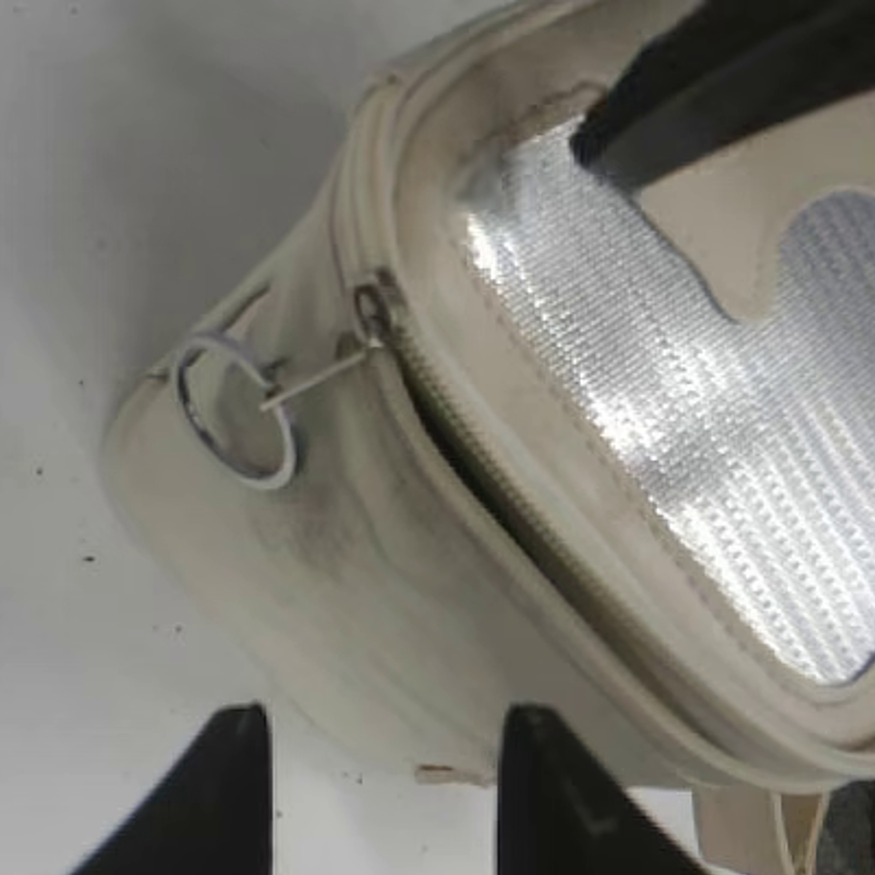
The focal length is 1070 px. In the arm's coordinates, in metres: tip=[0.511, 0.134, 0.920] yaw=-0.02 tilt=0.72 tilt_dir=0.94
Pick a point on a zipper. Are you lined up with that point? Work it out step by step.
Zipper: at (505, 492)
Going straight down, the gripper lands at: (71, 749)
Error right in the picture ≈ 0.031 m
Error up in the picture ≈ 0.043 m
Picture right, in the arm's axes = (cos(yaw), sin(yaw)) = (cos(-0.02), sin(-0.02)) = (1.000, -0.020)
Picture up, in the arm's axes = (-sin(yaw), cos(yaw)) = (0.020, 1.000)
Move = error right * picture right + error up * picture up = 0.031 * (1.000, -0.020) + 0.043 * (0.020, 1.000) = (0.032, 0.042) m
New position = tip + move = (0.511, 0.134) + (0.032, 0.042) = (0.543, 0.176) m
Distance to move = sqrt(0.032^2 + 0.042^2) = 0.053 m
Lined up (within 0.02 m)? 0.053 >= 0.02, so no
